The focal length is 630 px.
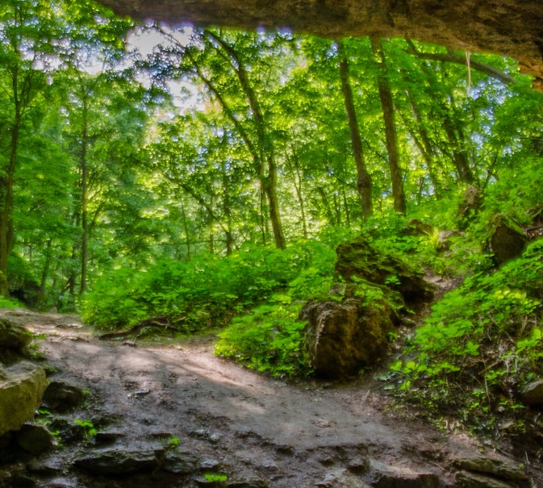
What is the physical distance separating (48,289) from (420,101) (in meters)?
19.2

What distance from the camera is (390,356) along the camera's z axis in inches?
353

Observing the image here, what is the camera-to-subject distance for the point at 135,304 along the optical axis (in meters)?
12.9

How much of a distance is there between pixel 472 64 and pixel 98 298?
8204 mm

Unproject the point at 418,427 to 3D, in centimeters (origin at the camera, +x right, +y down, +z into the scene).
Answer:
(160, 209, 736)

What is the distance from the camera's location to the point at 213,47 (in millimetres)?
16338

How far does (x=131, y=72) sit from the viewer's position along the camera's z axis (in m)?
15.2

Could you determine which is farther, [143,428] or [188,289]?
[188,289]

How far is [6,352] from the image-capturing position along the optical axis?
24.4 feet

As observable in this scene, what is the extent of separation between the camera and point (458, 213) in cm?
1208

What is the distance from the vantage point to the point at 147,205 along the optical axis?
82.3 ft

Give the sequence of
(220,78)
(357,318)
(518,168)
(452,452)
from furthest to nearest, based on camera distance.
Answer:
(220,78) → (518,168) → (357,318) → (452,452)

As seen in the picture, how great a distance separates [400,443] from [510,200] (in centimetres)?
502

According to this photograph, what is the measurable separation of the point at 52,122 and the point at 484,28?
18.3 m

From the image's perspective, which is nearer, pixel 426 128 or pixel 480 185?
pixel 480 185

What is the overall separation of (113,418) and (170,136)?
14.7 metres

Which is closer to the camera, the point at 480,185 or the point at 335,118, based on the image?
the point at 480,185

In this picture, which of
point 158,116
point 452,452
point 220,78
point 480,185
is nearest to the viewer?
point 452,452

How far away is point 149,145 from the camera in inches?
814

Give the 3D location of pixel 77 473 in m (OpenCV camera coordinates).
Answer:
(-1.92, 2.27, 5.80)

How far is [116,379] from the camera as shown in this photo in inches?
321

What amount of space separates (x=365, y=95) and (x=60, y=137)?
1381cm

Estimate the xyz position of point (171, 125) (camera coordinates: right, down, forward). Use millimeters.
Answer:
(-3297, -3715, 20427)
